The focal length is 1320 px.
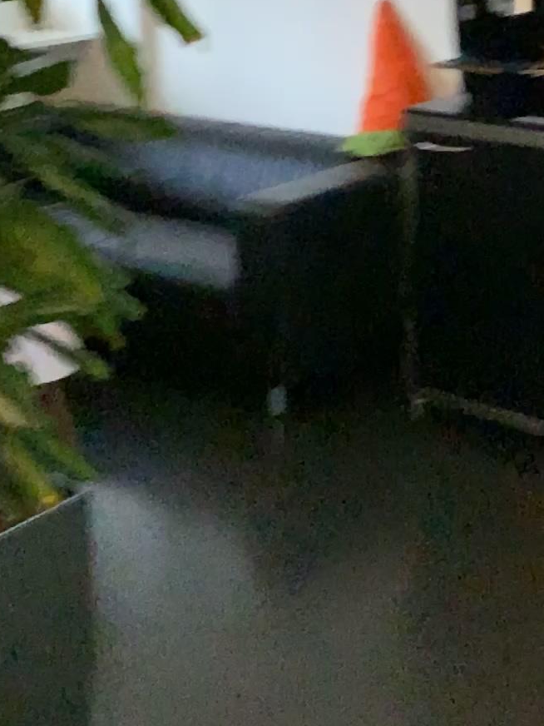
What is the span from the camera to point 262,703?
8.58 feet

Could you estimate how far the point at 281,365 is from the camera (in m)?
3.78

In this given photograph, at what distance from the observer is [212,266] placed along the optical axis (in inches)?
145

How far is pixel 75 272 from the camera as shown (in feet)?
5.28

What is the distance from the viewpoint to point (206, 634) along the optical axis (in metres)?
2.84

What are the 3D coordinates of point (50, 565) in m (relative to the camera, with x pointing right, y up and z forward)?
(-0.30, -0.27, 1.83)

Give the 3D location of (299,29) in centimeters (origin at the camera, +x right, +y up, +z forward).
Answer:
(9, 111, 434)

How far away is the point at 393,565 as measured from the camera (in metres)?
3.07

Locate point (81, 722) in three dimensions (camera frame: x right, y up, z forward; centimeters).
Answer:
(-28, -52, 199)

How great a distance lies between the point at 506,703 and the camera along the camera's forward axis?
259 centimetres

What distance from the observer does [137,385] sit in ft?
13.3

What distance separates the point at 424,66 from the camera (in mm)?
4030
